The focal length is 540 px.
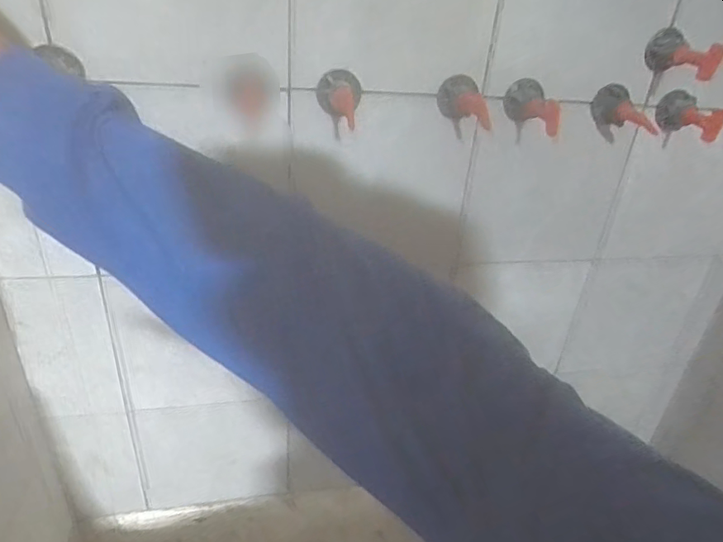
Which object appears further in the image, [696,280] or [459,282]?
[696,280]

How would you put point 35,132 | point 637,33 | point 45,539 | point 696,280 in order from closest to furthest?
point 35,132
point 637,33
point 45,539
point 696,280

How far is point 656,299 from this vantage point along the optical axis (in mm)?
575

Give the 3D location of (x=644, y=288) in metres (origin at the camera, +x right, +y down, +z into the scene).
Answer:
(0.301, 0.019, 0.565)

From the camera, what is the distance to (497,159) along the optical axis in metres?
0.449

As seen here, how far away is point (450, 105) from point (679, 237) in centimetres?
28.9

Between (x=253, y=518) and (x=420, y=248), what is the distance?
1.305 feet

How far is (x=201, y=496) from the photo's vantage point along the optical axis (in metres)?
0.593

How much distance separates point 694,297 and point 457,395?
479 mm

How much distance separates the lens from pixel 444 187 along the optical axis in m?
0.458

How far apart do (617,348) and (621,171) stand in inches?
8.93

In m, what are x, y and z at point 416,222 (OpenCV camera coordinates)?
(0.048, -0.042, 0.468)

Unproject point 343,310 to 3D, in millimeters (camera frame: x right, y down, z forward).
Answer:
(-8, 18, 242)

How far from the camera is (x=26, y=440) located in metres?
0.457

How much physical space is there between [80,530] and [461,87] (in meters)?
0.584

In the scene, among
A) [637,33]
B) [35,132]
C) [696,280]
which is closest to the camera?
[35,132]

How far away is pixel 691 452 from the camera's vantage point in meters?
0.650

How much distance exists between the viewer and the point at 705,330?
24.38 inches

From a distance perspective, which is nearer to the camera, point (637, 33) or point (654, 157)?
point (637, 33)

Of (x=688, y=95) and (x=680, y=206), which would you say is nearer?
(x=688, y=95)

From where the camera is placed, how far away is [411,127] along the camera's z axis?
433mm

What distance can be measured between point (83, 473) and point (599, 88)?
1.954 feet

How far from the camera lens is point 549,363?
58.7 centimetres
